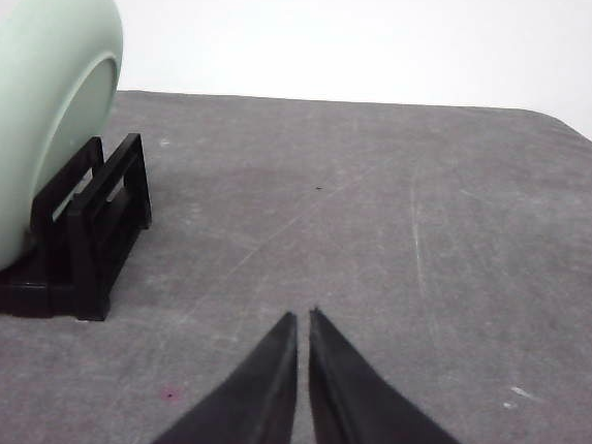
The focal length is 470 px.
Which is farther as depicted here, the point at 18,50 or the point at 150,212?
the point at 150,212

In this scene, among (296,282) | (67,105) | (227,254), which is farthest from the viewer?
(227,254)

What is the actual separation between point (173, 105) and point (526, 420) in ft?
1.826

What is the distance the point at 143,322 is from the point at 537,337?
0.251 metres

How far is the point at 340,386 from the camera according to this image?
85mm

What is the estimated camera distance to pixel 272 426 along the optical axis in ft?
0.262

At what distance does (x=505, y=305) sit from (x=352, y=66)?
1.534 feet

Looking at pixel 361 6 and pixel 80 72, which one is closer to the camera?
pixel 80 72

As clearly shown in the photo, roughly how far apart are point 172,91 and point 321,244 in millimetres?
444

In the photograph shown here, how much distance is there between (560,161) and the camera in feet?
1.823

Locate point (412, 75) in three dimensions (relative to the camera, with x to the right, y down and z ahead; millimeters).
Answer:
(175, -219, 697)

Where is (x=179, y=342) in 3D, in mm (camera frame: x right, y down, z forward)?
(-70, 72, 282)

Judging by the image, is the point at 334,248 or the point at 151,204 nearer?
the point at 334,248

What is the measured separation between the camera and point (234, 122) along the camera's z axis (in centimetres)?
60.6

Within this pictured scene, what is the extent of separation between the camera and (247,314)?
1.002 ft

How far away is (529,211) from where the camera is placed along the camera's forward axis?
1.462 ft

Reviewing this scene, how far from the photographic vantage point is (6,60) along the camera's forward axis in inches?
8.05

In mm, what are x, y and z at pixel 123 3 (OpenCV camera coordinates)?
(-237, -301, 646)

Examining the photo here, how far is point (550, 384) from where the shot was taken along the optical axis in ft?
0.884

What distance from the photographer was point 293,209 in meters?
0.425

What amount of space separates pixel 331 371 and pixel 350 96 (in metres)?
0.664

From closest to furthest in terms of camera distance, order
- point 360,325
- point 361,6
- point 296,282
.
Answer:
point 360,325 < point 296,282 < point 361,6

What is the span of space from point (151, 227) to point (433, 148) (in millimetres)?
353
